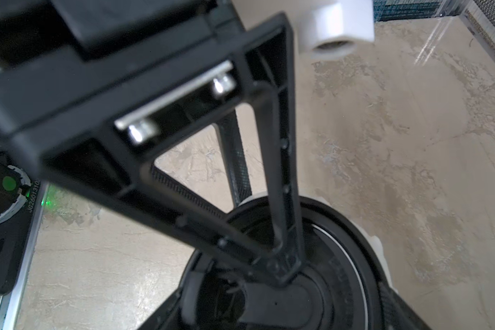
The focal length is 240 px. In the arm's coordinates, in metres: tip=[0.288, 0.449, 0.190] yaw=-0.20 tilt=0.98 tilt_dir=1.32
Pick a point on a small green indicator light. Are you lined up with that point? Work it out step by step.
Small green indicator light: at (8, 182)
Going straight down, the gripper lands at: (285, 306)
Error right in the picture ≈ -0.288 m
Error up in the picture ≈ 0.110 m
Picture right, in the arm's axes = (cos(yaw), sin(yaw)) = (cos(-0.20), sin(-0.20)) = (0.980, -0.199)
Picture up, in the arm's axes = (-sin(yaw), cos(yaw)) = (0.199, 0.980)
Move = error right × picture right + error up × picture up = -0.288 × (0.980, -0.199) + 0.110 × (0.199, 0.980) = (-0.260, 0.165) m
Goal = tip + move = (0.288, 0.449) + (-0.260, 0.165) = (0.028, 0.614) m
Distance to move = √((-0.260)² + 0.165²) = 0.308 m
Lined up (within 0.02 m)? 0.308 ≥ 0.02, so no
